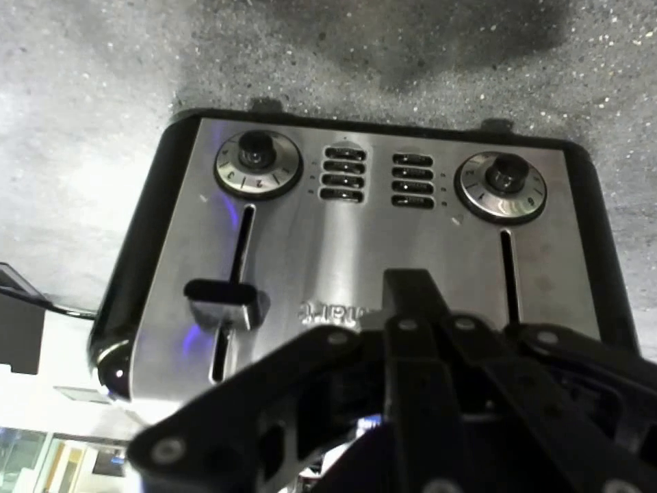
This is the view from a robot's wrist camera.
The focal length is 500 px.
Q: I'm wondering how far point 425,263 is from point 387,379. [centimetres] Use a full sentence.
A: The actual distance between point 387,379 and point 425,263 is close to 17.7 cm.
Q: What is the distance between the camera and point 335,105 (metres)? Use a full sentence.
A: Measured from the camera, point 335,105 is 0.314 m away.
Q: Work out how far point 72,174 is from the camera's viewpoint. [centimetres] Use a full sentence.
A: From the viewpoint of this photo, point 72,174 is 39.9 cm away.
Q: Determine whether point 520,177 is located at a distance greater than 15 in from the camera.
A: Nope.
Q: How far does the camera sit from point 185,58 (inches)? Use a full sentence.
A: Measured from the camera, point 185,58 is 11.4 in away.
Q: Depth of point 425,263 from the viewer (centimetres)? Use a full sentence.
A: The distance between the lens and point 425,263 is 27.4 cm.
